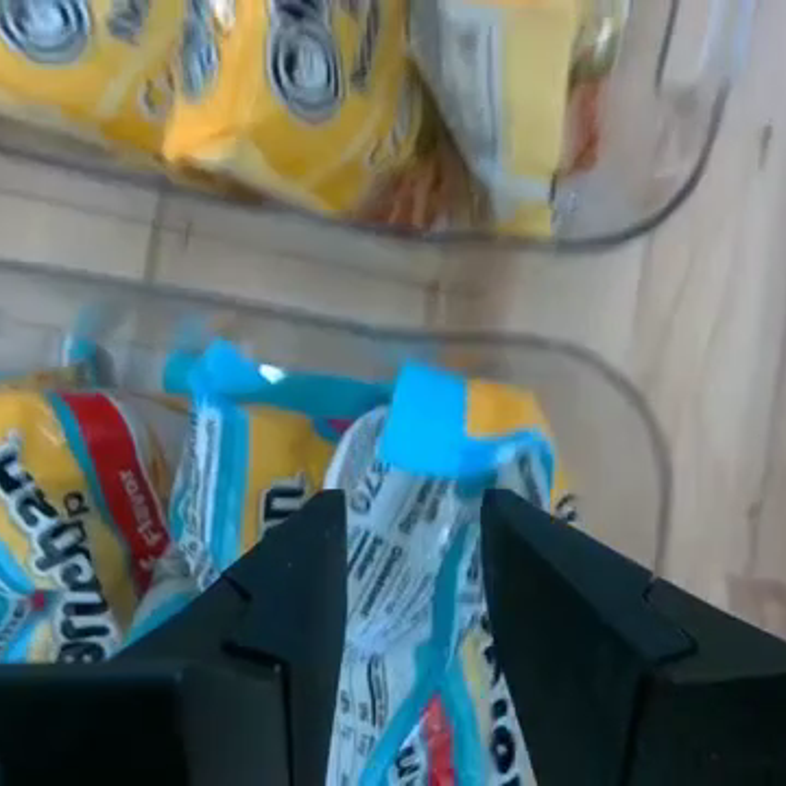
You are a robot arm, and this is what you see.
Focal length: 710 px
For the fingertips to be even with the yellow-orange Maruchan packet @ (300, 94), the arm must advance 78 millimeters.
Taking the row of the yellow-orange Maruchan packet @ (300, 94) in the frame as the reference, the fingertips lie below it.
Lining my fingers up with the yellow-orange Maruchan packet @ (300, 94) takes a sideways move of 21 millimeters left.
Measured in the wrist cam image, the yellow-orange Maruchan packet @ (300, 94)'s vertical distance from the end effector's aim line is 66 millimeters up.
